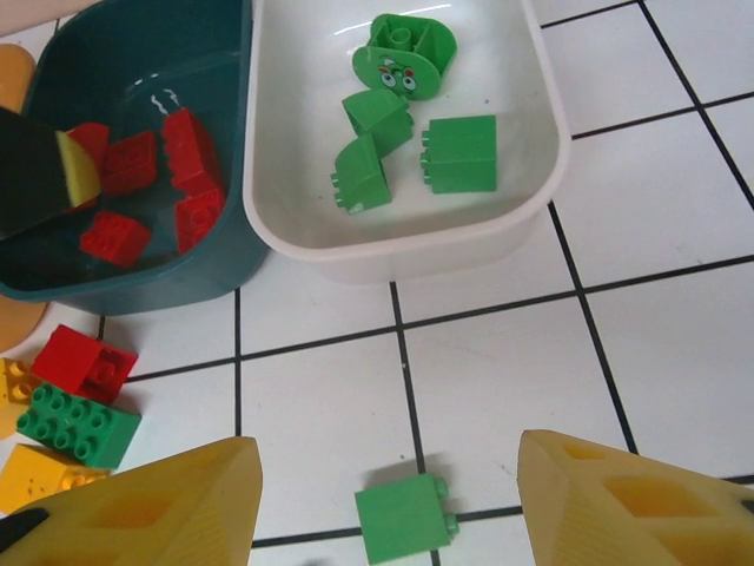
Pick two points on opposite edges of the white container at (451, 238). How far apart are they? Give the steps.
Physical size ≈ 16.5 cm
Edges: (246, 141), (569, 141)
Size in pixels = 569 − 246 = 323 px
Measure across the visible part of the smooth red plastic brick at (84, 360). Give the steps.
Physical size ≈ 3.1 cm
Edges: (71, 393), (93, 340)
Size in pixels = √((93 − 71)² + (393 − 340)²) = 57 px
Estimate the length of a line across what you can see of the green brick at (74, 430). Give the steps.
Physical size ≈ 3.2 cm
Edges: (66, 456), (86, 399)
Size in pixels = √((86 − 66)² + (456 − 399)²) = 60 px
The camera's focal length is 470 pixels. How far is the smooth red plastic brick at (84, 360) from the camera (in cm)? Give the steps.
Depth = focal length × physical size / size in pixels = 470 × 3.1 / 57 = 25.6 cm
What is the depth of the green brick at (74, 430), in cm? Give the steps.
Depth = focal length × physical size / size in pixels = 470 × 3.2 / 60 = 25.1 cm
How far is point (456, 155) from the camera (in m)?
0.260
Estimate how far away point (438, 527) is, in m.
0.207
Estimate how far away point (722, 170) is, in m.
0.258
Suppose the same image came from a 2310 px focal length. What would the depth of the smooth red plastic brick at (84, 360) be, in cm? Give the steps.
Depth = focal length × physical size / size in pixels = 2310 × 3.1 / 57 = 125.6 cm
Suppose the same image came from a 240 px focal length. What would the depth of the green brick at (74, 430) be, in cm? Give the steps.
Depth = focal length × physical size / size in pixels = 240 × 3.2 / 60 = 12.8 cm
